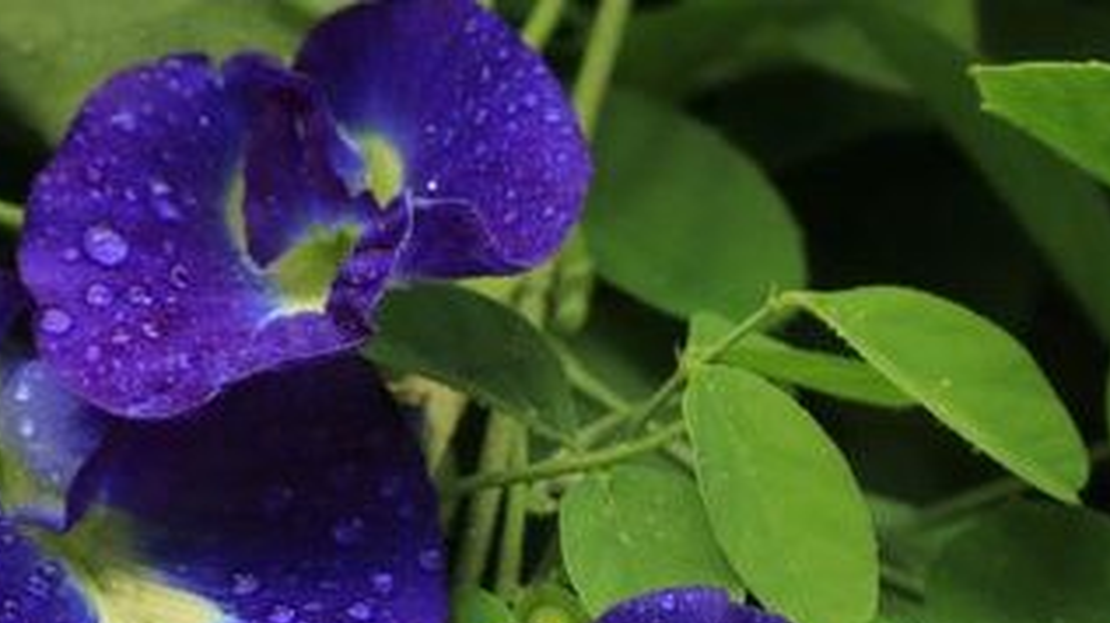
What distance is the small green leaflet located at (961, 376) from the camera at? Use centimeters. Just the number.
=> 31.0
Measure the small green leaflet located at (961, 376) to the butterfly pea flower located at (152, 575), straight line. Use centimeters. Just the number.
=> 6.0
